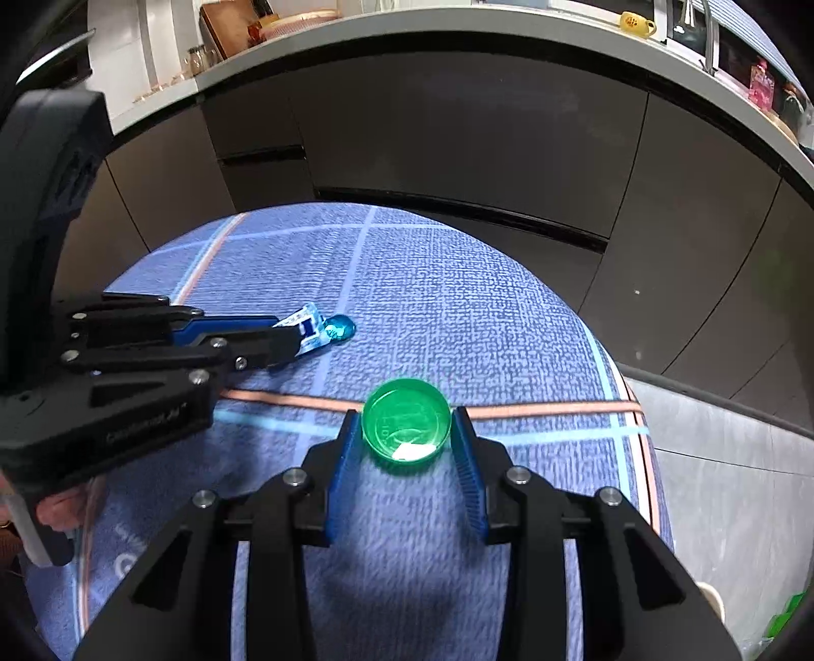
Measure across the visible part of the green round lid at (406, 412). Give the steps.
Actual size ≈ 3.7 cm
Opposite edges: (406, 378), (406, 466)
Apparent size = 466 - 378 = 88 px
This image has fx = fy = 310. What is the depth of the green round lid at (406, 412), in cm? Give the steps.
Depth = focal length × actual size / apparent size = 310 × 3.7 / 88 = 13.0 cm
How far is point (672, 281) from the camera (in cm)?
47.7
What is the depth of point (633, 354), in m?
0.673
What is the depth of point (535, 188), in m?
0.490
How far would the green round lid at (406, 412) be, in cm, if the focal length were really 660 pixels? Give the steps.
Depth = focal length × actual size / apparent size = 660 × 3.7 / 88 = 27.8 cm
